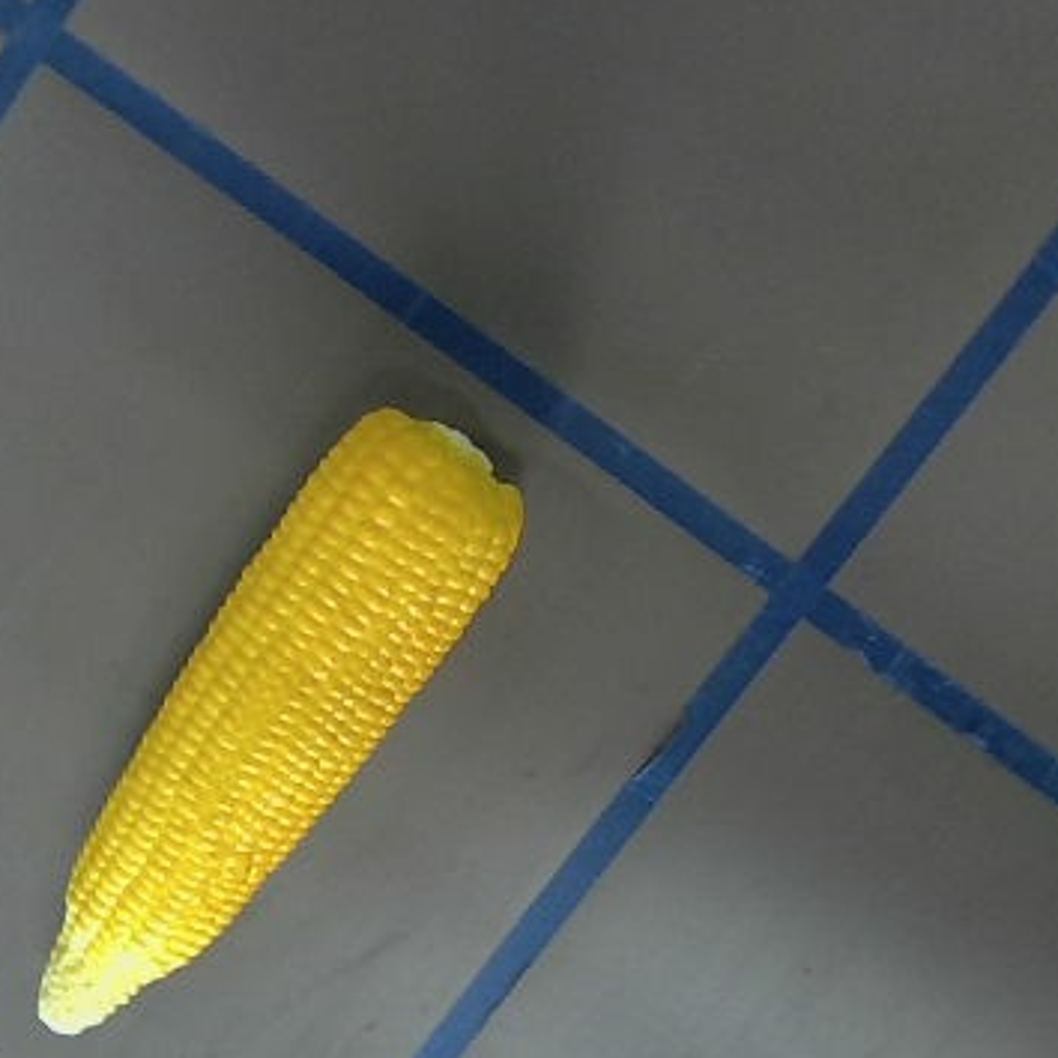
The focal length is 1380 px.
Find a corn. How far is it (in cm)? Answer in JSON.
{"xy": [396, 542], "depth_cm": 30.8}
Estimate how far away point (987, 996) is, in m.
0.36
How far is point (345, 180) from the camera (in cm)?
34.3
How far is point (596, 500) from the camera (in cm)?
35.0
